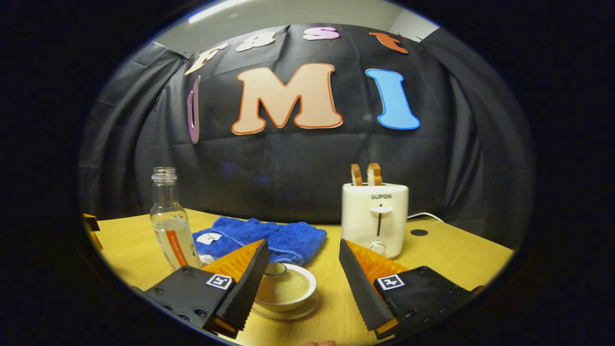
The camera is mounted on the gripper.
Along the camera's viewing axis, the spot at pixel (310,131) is 45.6 centimeters out.
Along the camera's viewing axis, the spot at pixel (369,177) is 37.2 centimeters out.
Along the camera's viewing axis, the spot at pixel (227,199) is 53.4 centimeters out.
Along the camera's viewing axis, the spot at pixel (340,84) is 43.0 centimeters out.
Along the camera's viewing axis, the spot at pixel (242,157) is 48.9 centimeters out.
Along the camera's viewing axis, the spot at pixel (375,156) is 44.6 centimeters out.
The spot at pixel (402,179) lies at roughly 43.3 centimeters from the camera.
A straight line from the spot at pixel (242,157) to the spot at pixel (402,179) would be 54.7 centimeters long.
